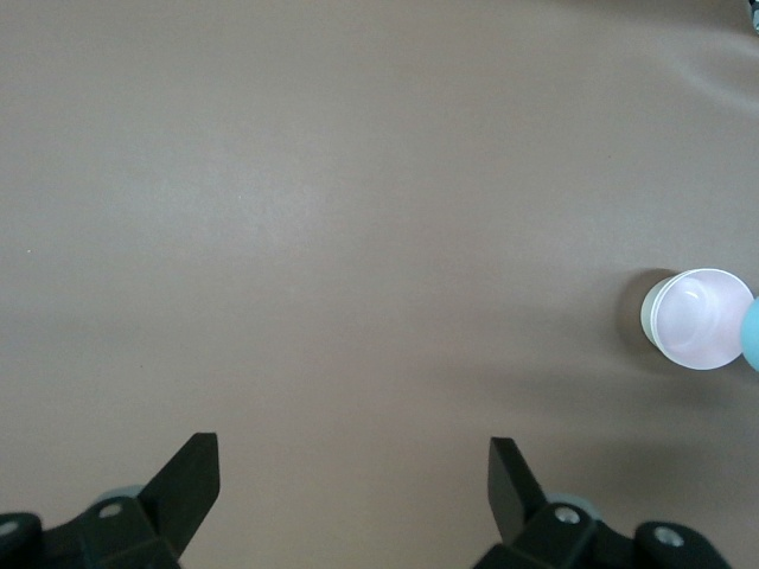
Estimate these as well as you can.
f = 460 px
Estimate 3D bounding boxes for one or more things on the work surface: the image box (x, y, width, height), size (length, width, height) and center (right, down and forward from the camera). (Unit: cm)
1. white cup: [640, 268, 114, 102], [12.0, 11.5, 4.0], [38.0, 4.1, 55.8] cm

